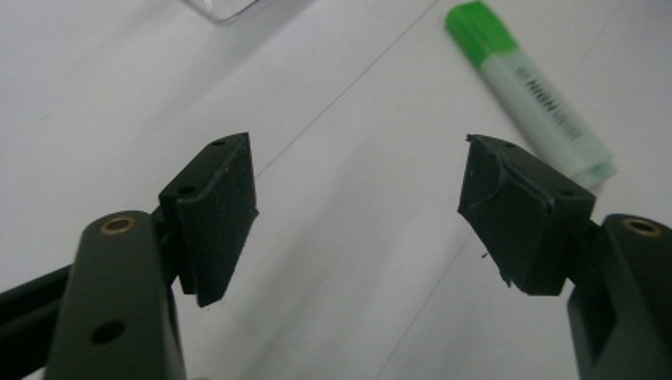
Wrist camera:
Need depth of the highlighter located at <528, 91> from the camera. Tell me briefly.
The highlighter located at <528, 91> lies at roughly 0.171m from the camera.
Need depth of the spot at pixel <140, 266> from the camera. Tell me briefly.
The spot at pixel <140, 266> lies at roughly 0.063m from the camera.
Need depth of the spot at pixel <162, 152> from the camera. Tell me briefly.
The spot at pixel <162, 152> lies at roughly 0.164m from the camera.
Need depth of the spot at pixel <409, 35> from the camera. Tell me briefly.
The spot at pixel <409, 35> lies at roughly 0.201m from the camera.
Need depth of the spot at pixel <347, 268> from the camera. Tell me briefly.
The spot at pixel <347, 268> lies at roughly 0.146m from the camera.
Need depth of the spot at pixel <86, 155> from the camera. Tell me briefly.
The spot at pixel <86, 155> lies at roughly 0.162m from the camera.
